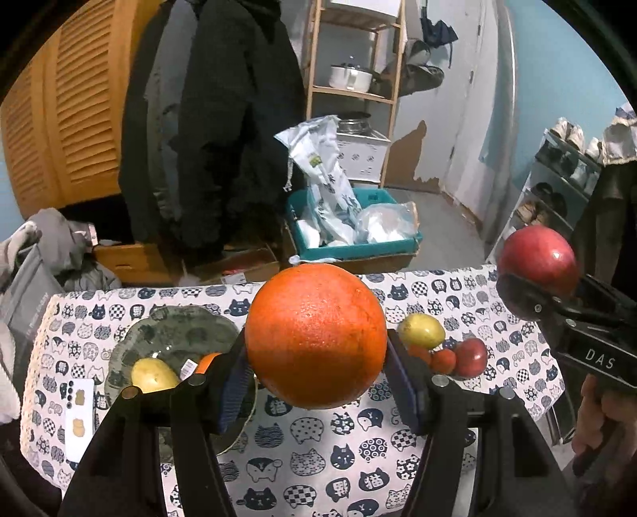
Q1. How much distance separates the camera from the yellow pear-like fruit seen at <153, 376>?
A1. 249mm

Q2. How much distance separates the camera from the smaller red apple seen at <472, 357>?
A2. 322mm

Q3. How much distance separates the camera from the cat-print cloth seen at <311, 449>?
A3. 241mm

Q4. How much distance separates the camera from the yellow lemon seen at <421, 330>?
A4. 362mm

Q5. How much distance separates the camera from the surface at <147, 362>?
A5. 257mm

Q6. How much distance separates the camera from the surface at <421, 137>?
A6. 1497mm

